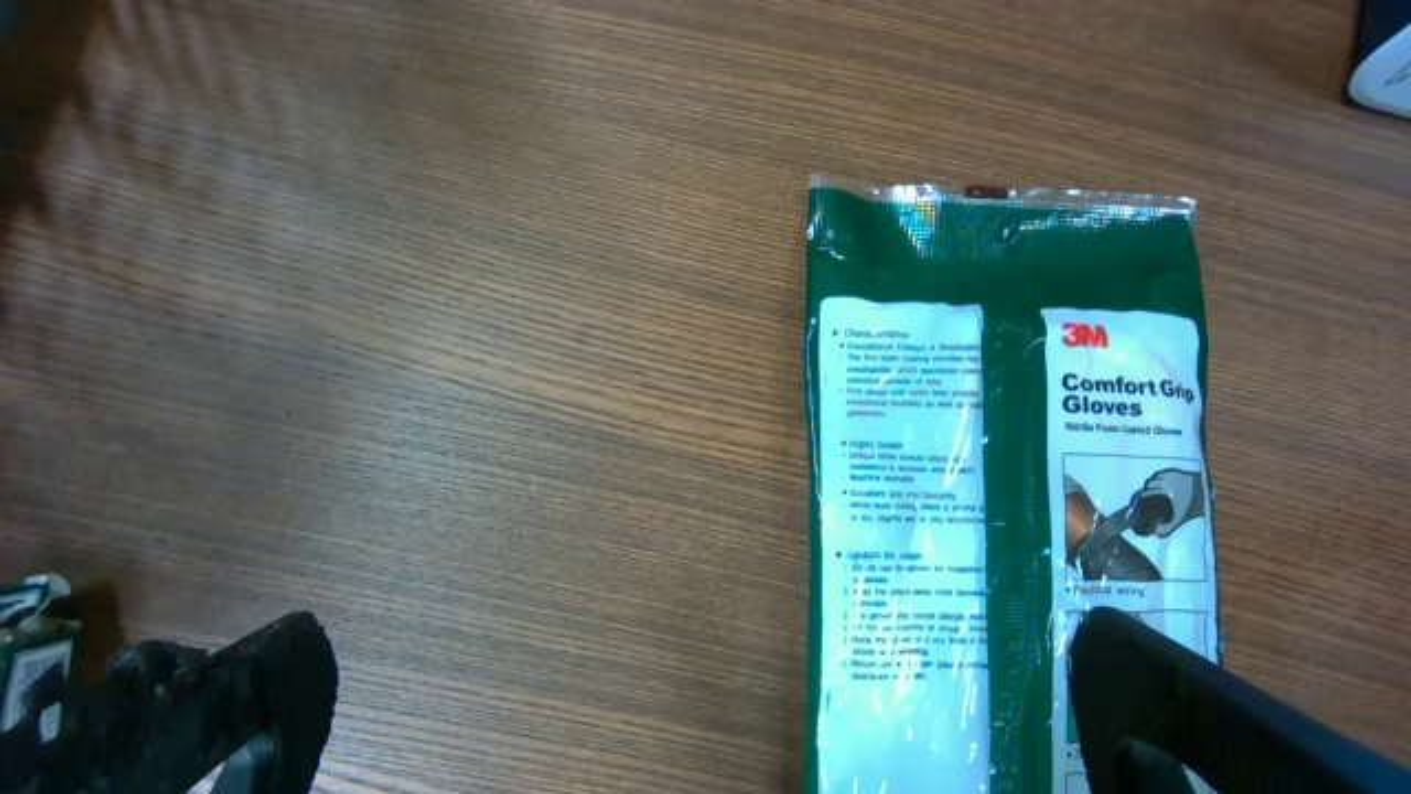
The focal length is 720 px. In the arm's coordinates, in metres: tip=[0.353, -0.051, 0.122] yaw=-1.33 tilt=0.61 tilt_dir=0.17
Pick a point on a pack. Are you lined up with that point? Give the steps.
Pack: pixel (1006, 342)
Spot straight below the gripper: (682, 566)
Offset right in the image ≈ 0.104 m
Offset up in the image ≈ 0.072 m
Image right, in the arm's axes = (cos(yaw), sin(yaw)) = (cos(-1.33), sin(-1.33)) = (0.238, -0.971)
Image up, in the arm's axes = (-sin(yaw), cos(yaw)) = (0.971, 0.238)
Move = offset right × image right + offset up × image up = 0.104 × (0.238, -0.971) + 0.072 × (0.971, 0.238) = (0.095, -0.084) m
Target = tip + move = (0.353, -0.051) + (0.095, -0.084) = (0.448, -0.135) m
Distance to move = √(0.095² + (-0.084)²) = 0.127 m
Lined up (within 0.02 m)? 0.127 ≥ 0.02, so no
